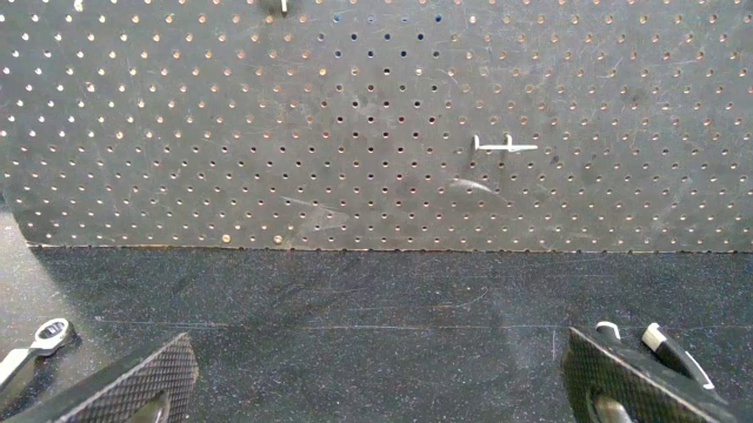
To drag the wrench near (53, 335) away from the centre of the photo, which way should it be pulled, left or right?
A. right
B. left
B
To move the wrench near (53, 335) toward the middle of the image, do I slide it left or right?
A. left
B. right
B
